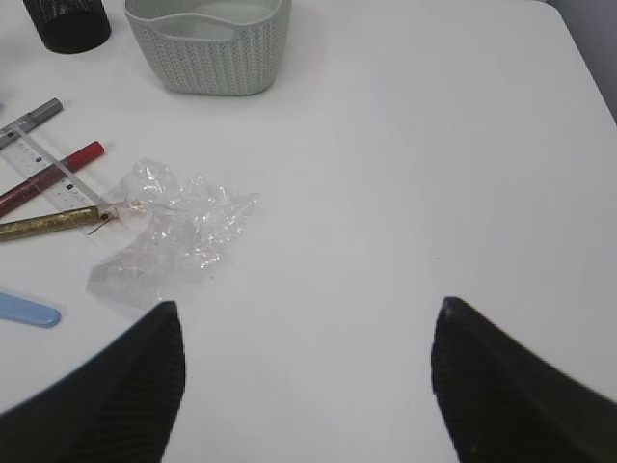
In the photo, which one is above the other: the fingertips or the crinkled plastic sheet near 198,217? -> the crinkled plastic sheet near 198,217
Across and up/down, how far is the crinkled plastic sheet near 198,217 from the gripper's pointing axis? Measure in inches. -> left: 3.5 in, down: 3.9 in
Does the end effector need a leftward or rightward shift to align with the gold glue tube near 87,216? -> left
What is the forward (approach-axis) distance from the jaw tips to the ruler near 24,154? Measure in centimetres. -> roughly 33.9 cm
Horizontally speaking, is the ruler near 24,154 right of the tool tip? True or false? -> false
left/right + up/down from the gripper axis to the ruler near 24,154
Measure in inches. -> left: 10.2 in, down: 2.4 in
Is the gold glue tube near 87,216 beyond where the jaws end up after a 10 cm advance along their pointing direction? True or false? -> true
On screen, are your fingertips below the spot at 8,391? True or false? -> false
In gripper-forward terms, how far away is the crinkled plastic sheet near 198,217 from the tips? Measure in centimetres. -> roughly 27.8 cm
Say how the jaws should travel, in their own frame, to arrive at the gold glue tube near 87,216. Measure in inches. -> left: 7.0 in, down: 3.7 in, forward: 10.5 in
